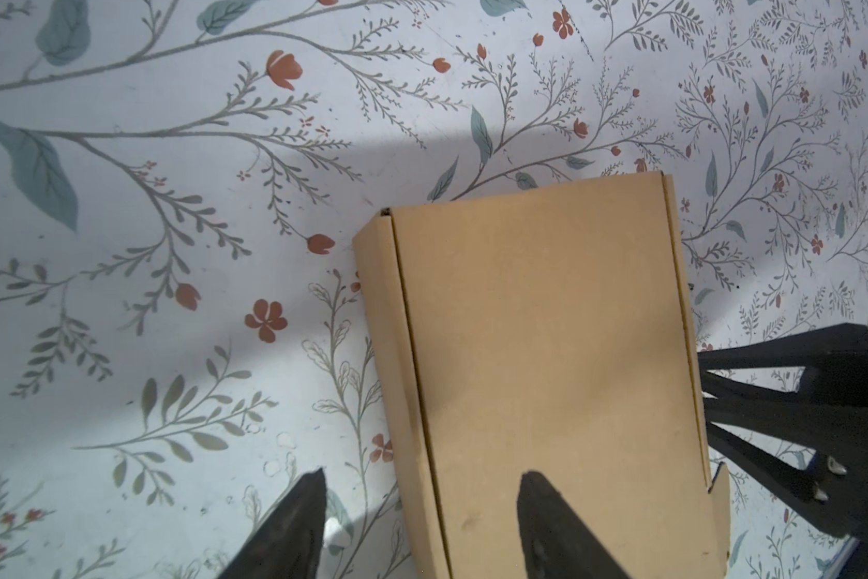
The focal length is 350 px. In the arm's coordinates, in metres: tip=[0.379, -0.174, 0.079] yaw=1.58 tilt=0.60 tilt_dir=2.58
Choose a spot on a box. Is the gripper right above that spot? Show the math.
Box: at (528, 292)
Spot straight below the gripper: (373, 411)
Gap right in the picture ≈ 0.052 m
Gap up in the picture ≈ 0.052 m
Picture right, in the arm's axes = (cos(yaw), sin(yaw)) = (cos(1.58), sin(1.58)) = (-0.009, 1.000)
Picture up, in the arm's axes = (-sin(yaw), cos(yaw)) = (-1.000, -0.009)
Move = gap right × picture right + gap up × picture up = 0.052 × (-0.009, 1.000) + 0.052 × (-1.000, -0.009) = (-0.052, 0.052) m
New position = tip + move = (0.379, -0.174) + (-0.052, 0.052) = (0.327, -0.122) m
Length of the move = √((-0.052)² + 0.052²) = 0.074 m
Lined up (within 0.02 m)? 0.074 ≥ 0.02, so no
